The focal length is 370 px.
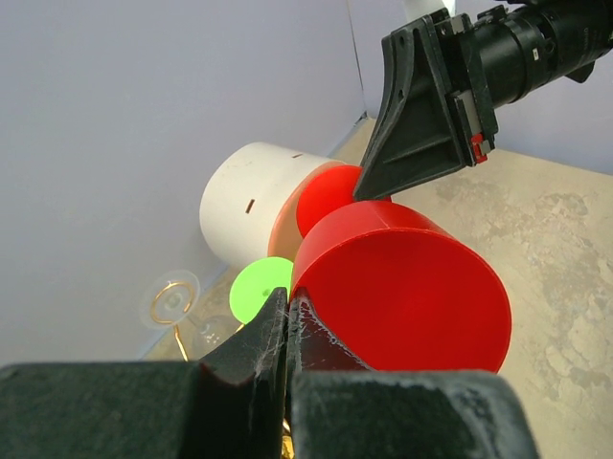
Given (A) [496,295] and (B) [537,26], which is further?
(B) [537,26]

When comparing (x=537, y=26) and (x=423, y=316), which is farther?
(x=537, y=26)

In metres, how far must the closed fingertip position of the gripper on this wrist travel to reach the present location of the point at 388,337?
0.051

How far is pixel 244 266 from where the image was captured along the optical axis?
592 mm

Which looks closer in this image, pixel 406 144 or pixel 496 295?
pixel 496 295

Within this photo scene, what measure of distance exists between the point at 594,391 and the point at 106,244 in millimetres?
746

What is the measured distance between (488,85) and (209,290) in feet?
2.162

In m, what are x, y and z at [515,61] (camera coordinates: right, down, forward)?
(0.133, -0.112, 0.240)

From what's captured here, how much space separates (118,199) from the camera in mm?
589

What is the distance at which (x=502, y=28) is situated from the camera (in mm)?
240

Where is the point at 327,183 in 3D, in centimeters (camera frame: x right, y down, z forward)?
(1.2, -3.7, 27.8)

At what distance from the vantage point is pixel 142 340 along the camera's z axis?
71.3 cm

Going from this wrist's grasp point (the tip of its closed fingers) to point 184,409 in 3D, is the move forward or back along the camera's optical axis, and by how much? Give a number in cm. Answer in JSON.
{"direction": "back", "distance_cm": 11.6}

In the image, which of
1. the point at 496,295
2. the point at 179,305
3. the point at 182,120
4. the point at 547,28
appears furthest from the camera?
the point at 182,120

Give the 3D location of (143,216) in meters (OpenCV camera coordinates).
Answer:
(-0.285, -0.028, 0.630)

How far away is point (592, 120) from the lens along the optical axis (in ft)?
2.217

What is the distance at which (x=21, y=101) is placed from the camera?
0.456 metres

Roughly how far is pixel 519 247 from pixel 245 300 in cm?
52.6

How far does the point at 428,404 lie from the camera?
1.24 inches

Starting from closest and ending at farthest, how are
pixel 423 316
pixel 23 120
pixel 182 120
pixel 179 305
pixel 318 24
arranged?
pixel 423 316, pixel 179 305, pixel 23 120, pixel 182 120, pixel 318 24

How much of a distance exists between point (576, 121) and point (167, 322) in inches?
30.80

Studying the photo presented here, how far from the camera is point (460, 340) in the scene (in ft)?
0.495

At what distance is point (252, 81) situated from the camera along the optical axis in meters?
0.707

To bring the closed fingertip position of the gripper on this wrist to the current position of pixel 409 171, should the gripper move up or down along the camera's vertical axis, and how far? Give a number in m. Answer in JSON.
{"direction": "up", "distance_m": 0.069}

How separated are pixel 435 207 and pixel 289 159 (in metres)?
0.344

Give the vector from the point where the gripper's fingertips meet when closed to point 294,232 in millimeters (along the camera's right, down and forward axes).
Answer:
(-16, -25, 389)

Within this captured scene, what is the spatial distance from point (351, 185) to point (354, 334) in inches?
5.51
